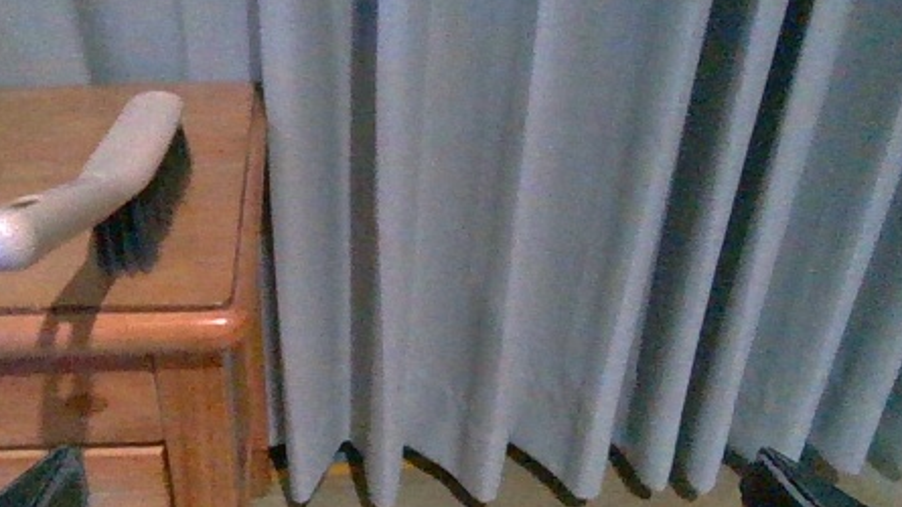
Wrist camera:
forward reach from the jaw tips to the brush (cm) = 31.4
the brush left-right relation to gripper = left
